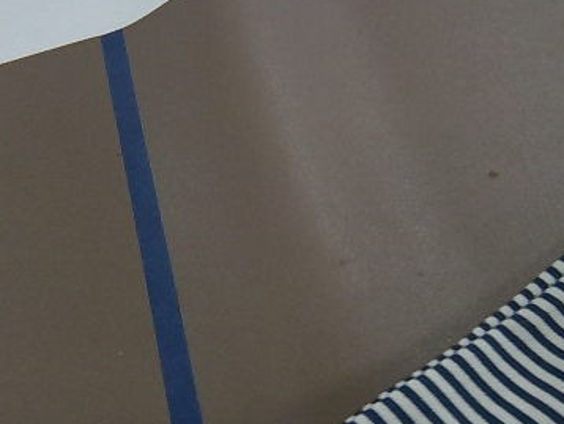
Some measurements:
Which is closer to the camera if you compare the spot at x=497, y=74 and the spot at x=478, y=306? Answer: The spot at x=478, y=306.
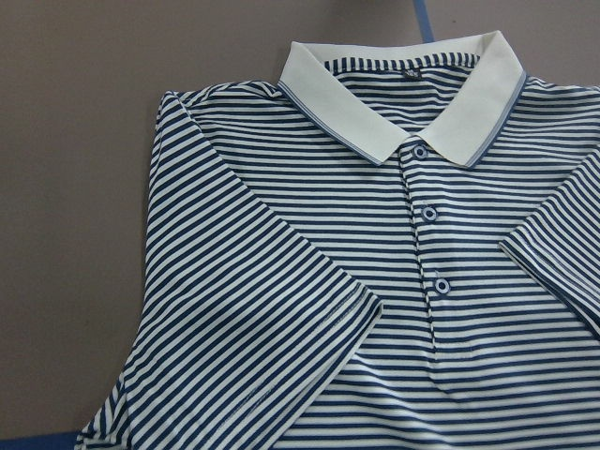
Which is closer to the camera if you compare the spot at x=445, y=433 and the spot at x=139, y=106? Answer: The spot at x=445, y=433.
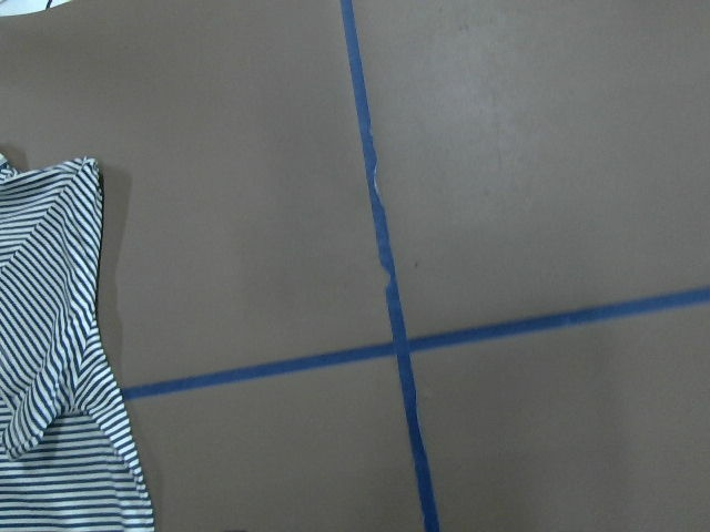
Which is closer to the camera if you compare the spot at x=580, y=105 and the spot at x=262, y=32? Answer: The spot at x=580, y=105.
